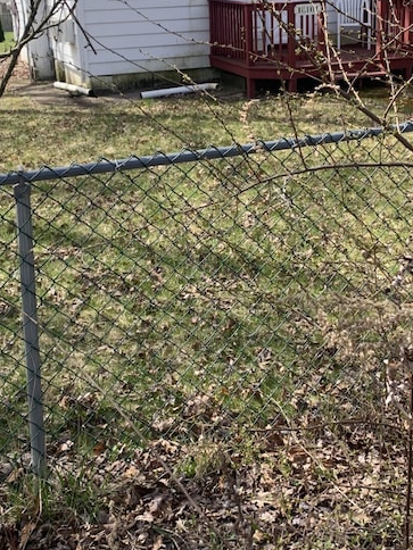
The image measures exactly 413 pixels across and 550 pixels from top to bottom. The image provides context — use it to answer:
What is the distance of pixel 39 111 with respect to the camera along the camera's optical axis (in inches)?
425

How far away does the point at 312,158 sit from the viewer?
4698mm

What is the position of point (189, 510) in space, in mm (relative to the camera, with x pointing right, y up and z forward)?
(-65, -898, 2905)

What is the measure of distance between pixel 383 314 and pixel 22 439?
2.01 metres

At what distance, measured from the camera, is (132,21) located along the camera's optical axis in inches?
464

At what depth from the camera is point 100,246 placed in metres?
5.41

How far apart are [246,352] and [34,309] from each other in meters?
1.49

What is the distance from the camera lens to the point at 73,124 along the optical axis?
9847 millimetres

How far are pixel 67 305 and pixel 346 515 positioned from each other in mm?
2462

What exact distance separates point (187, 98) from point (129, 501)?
30.1 feet

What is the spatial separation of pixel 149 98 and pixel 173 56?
1.51 meters

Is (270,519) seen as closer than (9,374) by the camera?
Yes

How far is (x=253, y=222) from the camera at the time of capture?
18.4ft

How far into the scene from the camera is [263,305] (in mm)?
4281

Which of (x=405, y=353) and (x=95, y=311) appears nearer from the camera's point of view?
(x=405, y=353)

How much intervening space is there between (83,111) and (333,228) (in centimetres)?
670

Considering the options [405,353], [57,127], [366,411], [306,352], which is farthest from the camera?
[57,127]

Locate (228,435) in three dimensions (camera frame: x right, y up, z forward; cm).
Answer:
(9, -69, 326)

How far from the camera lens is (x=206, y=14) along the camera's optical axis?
12601 millimetres

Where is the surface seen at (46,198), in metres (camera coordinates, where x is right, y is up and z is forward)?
(-1.33, 0.64, 6.02)

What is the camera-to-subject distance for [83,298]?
4.65 metres

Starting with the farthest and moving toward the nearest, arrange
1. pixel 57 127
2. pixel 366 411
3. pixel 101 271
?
pixel 57 127 → pixel 101 271 → pixel 366 411
